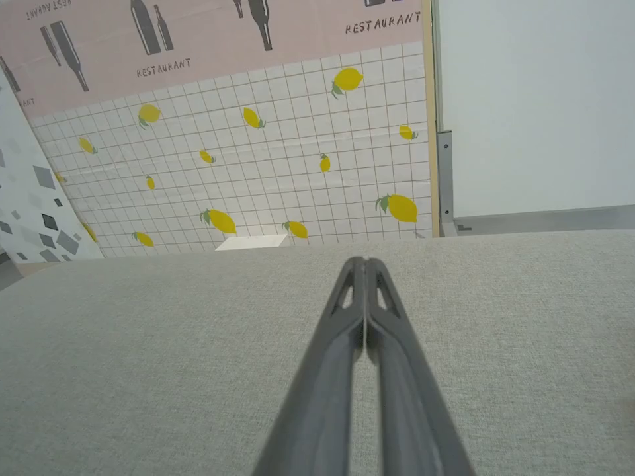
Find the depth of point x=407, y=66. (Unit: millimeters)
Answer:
It's roughly 753 mm from the lens.
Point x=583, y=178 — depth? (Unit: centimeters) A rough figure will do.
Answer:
Depth: 92 cm.
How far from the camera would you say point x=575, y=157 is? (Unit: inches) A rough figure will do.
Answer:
Roughly 35 in from the viewpoint.
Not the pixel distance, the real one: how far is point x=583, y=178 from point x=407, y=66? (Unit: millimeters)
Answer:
Close to 676 mm.
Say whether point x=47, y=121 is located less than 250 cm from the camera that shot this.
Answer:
Yes
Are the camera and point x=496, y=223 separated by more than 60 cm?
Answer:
Yes
